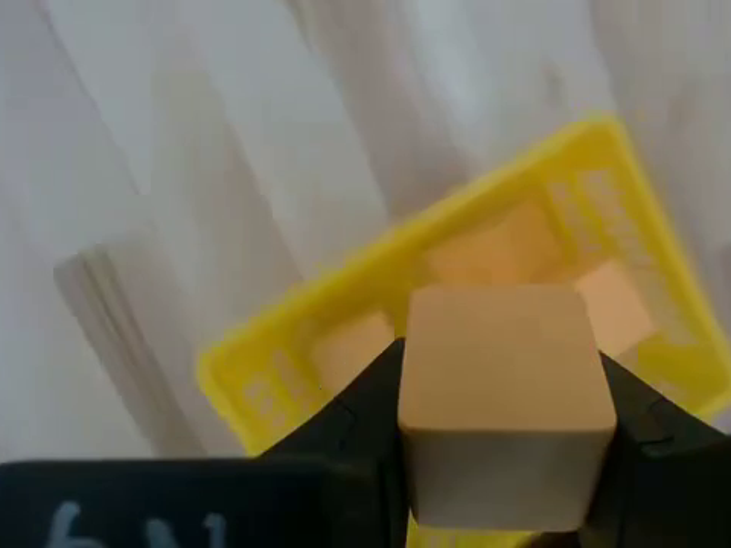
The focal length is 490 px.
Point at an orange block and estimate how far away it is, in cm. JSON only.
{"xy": [503, 398], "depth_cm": 6.9}
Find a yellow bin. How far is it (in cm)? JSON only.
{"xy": [274, 379], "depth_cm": 15.9}
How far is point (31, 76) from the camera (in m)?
0.18
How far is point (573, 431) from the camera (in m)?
0.07
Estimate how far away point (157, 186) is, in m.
0.19
